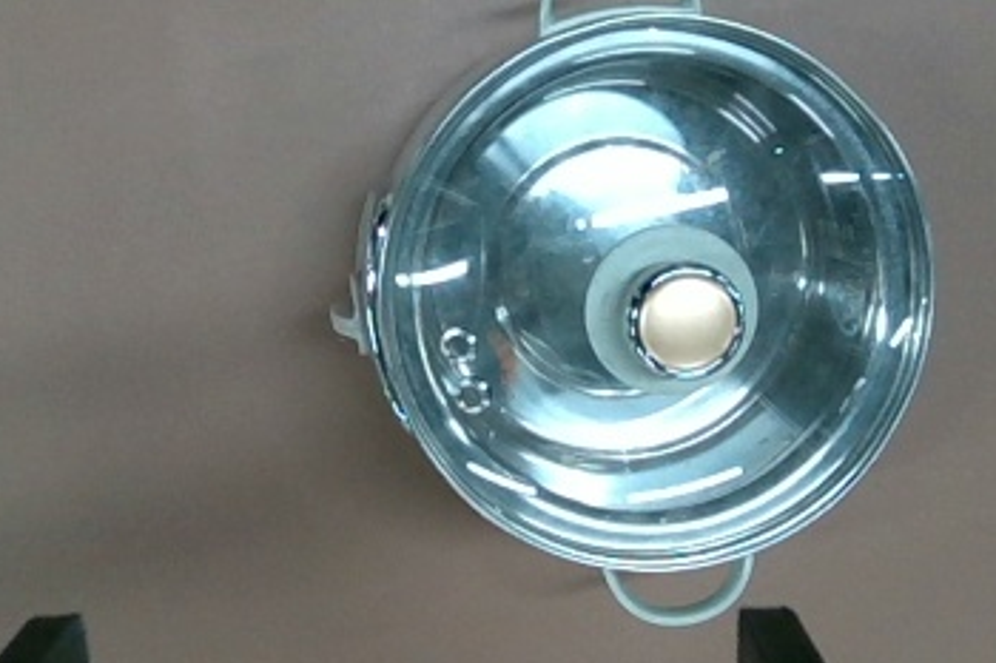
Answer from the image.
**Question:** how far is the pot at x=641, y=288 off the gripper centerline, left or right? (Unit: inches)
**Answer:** 2.8in right

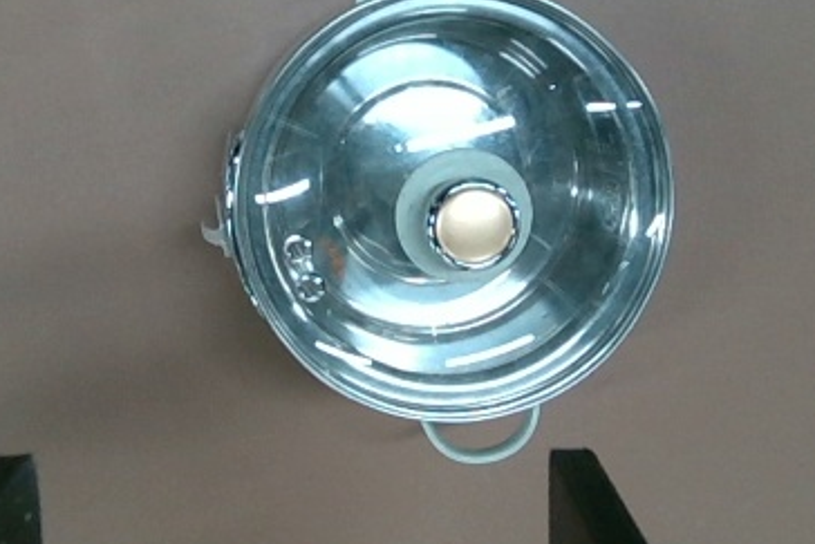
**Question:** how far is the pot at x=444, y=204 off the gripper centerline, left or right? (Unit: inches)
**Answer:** 2.3in right

